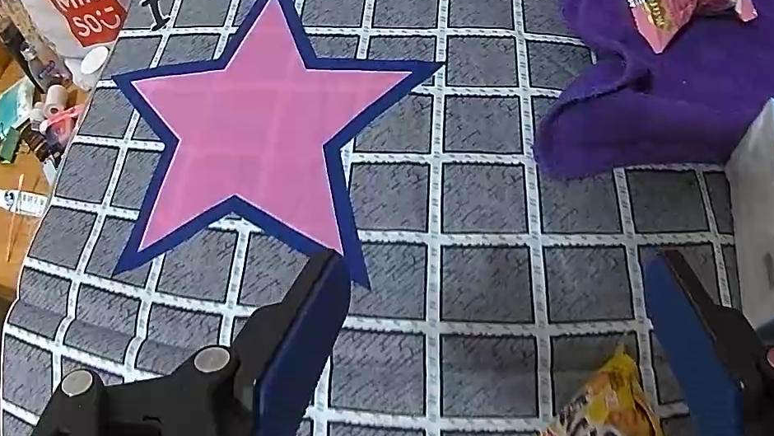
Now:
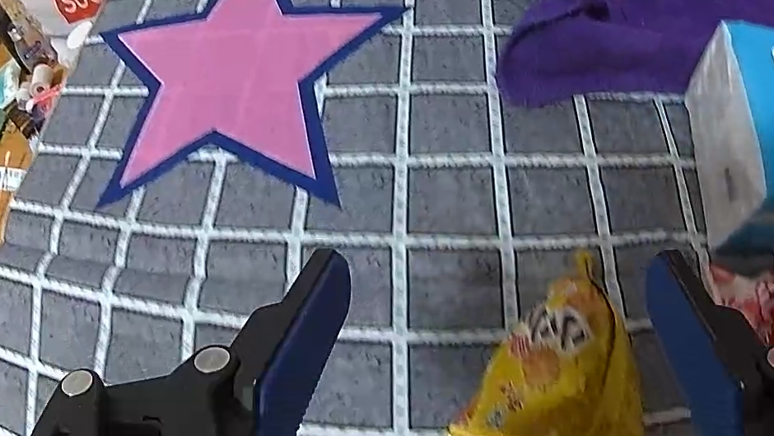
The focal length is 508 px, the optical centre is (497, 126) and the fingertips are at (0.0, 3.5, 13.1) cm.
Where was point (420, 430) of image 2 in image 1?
out of view
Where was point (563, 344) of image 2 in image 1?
out of view
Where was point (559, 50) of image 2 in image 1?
[601, 122]
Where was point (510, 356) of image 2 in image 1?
out of view
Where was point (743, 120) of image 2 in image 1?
out of view
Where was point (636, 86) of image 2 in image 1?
[677, 158]
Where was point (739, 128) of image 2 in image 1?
out of view
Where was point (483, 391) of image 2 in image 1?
out of view
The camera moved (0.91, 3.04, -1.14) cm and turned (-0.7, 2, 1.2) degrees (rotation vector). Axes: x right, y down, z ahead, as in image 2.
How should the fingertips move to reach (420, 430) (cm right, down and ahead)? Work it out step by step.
Same point in image 1: out of view, so can't triangulate
Depth ≈ 15.5 cm
Right of the camera ≈ -2.7 cm
Down from the camera ≈ 10.7 cm
From the fingertips = (right, down, depth) - fingertips = (-2.7, 10.7, 15.5) - (0.0, 3.5, 13.1) = (-2.7, 7.2, 2.4) cm
Would closing now pinch that exact spot? no
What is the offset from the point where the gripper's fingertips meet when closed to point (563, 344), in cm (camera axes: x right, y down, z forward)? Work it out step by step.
Same point in image 1: out of view, so can't triangulate
Depth ≈ 13.6 cm
Right of the camera ≈ 1.9 cm
Down from the camera ≈ 6.3 cm
From the fingertips = (right, down, depth) - fingertips = (1.9, 6.3, 13.6) - (0.0, 3.5, 13.1) = (1.9, 2.8, 0.5) cm
Would closing now pinch that exact spot? no
